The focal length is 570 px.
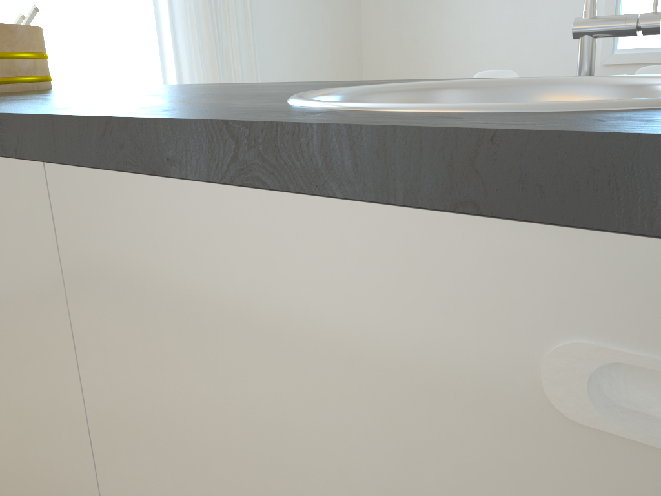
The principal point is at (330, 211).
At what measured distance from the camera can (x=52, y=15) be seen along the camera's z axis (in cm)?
278

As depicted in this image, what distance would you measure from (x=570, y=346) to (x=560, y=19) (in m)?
4.14

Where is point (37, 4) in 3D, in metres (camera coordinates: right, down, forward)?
(-1.39, -0.99, 2.72)

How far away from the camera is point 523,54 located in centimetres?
407

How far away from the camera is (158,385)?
18.1 inches

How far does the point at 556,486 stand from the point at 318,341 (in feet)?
0.48

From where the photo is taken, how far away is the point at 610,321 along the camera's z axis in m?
0.24

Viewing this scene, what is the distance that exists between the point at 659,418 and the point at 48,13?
3.11 m

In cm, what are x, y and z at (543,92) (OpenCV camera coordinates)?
(25, -14, 66)

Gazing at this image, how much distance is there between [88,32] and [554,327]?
10.4 ft

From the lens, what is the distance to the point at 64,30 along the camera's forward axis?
112 inches

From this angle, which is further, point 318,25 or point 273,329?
point 318,25

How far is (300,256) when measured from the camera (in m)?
0.34

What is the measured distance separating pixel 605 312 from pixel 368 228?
119 mm

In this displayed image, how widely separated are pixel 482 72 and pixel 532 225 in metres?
3.39

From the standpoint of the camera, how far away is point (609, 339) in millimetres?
243

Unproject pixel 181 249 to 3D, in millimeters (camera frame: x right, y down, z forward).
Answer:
(-106, 27, 404)

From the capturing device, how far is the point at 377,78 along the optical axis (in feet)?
15.8

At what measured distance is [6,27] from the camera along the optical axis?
1.17 meters

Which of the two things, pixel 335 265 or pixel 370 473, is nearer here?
pixel 335 265

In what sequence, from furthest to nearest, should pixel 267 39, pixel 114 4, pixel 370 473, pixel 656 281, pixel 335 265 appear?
pixel 267 39
pixel 114 4
pixel 370 473
pixel 335 265
pixel 656 281

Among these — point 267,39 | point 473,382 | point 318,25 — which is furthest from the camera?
point 318,25

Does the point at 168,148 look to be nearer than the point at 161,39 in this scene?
Yes
